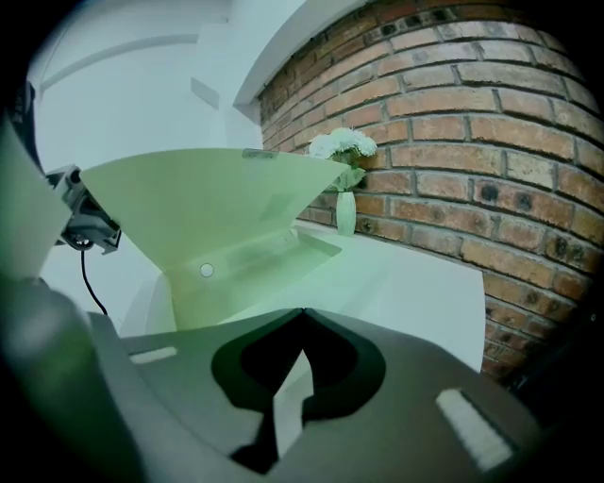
(1) Is the point at (342, 150) more remote from the camera than the point at (287, 127)?
Solution: no
(2) what depth is the point at (368, 278) at
Use inches. Round it. Spell it out.
Solution: nine inches
(3) Check which of the point at (426, 194) and the point at (361, 225) is farther from the camera.
Solution: the point at (361, 225)
